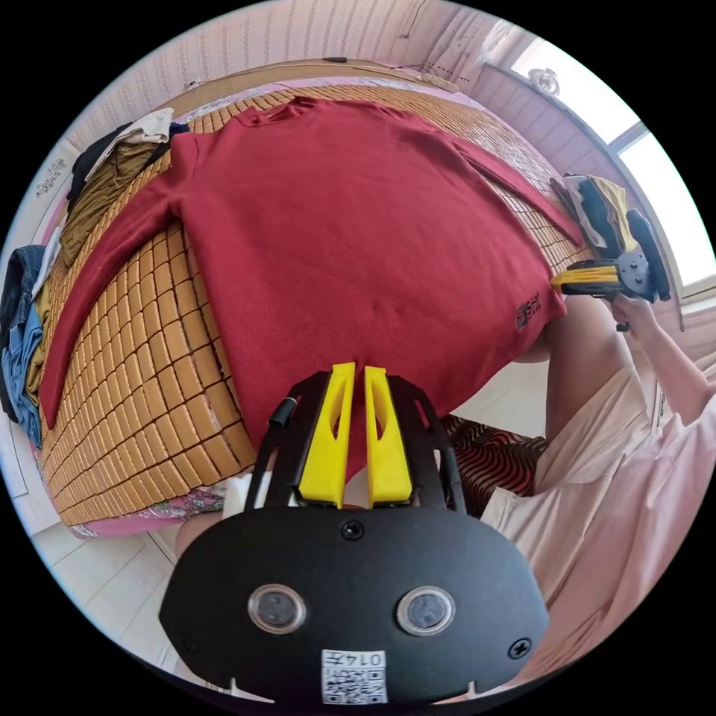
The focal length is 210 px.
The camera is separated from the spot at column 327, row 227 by 7 inches.
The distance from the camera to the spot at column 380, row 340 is 7 inches.
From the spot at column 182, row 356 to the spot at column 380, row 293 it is 8 inches.
